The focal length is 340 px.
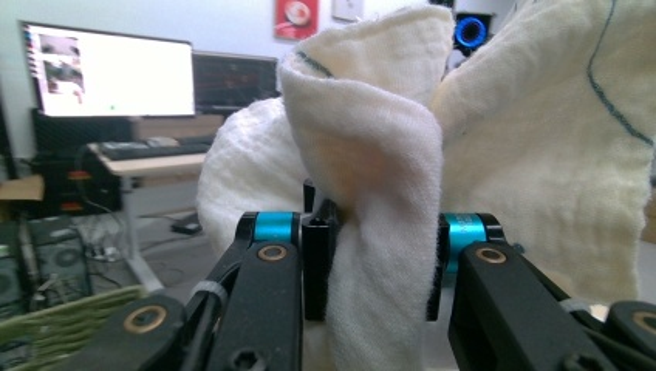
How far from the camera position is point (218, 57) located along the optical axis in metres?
1.754

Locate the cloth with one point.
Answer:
[372, 155]

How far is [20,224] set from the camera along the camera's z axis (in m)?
1.434

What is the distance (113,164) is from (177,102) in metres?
0.463

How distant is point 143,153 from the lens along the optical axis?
1.499 meters

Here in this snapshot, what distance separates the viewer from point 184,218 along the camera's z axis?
2376mm

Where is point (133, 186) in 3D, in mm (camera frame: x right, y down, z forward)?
(-1005, 4, 1727)

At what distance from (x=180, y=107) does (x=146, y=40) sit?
0.321 m

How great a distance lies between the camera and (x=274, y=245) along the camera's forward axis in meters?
0.076

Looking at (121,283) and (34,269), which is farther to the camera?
(121,283)

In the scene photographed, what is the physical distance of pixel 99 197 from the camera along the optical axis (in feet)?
7.816

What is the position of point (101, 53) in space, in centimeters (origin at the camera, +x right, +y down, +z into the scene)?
(-93.9, -54.8, 137.7)

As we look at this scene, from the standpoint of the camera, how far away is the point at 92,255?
1846mm

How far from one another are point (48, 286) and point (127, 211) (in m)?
0.450

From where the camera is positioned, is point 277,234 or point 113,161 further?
point 113,161

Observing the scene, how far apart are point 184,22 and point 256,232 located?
2.934 meters

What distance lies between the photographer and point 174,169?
1.381 meters
